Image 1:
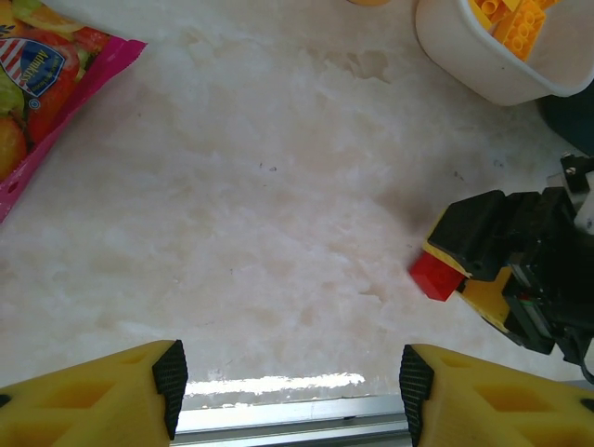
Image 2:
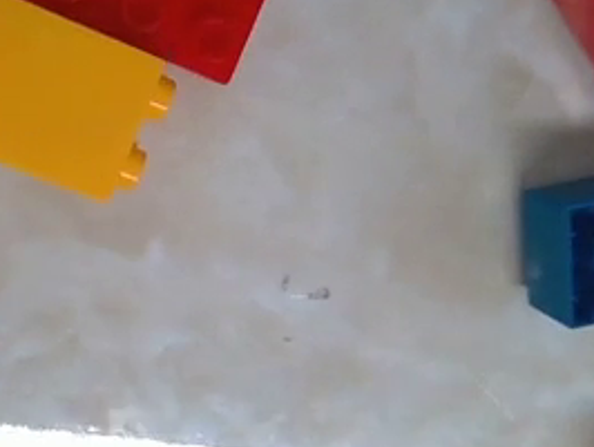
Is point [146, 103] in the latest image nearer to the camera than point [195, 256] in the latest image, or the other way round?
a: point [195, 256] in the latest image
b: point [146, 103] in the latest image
b
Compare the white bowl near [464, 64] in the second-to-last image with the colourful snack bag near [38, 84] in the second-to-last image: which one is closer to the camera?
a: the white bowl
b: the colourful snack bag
b
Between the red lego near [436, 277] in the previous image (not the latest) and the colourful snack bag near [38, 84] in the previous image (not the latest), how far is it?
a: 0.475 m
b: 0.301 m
b
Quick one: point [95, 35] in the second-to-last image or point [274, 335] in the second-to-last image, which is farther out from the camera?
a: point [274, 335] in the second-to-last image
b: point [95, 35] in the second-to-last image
a
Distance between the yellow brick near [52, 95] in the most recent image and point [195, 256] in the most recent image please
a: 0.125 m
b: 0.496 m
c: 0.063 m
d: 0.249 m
c
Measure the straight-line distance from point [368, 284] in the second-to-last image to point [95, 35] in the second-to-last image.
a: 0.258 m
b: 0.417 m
a
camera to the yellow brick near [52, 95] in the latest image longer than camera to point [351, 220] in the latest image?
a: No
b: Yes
a
